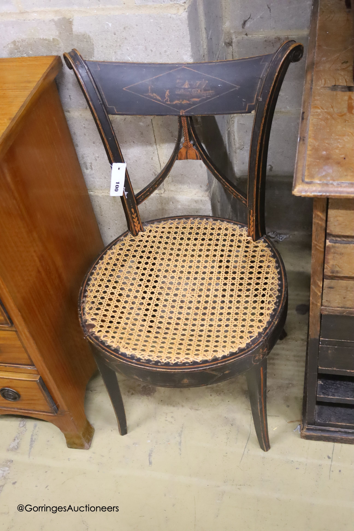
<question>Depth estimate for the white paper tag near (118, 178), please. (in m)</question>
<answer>1.50 meters.</answer>
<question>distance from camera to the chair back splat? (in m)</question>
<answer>1.43 meters.</answer>
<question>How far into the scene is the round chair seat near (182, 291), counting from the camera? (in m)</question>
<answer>1.46 meters.</answer>
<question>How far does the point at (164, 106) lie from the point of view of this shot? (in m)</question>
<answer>1.44 meters.</answer>
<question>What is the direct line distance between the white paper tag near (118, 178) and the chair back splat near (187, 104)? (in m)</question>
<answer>0.21 meters.</answer>
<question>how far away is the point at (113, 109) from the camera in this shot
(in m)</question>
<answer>1.45 meters.</answer>
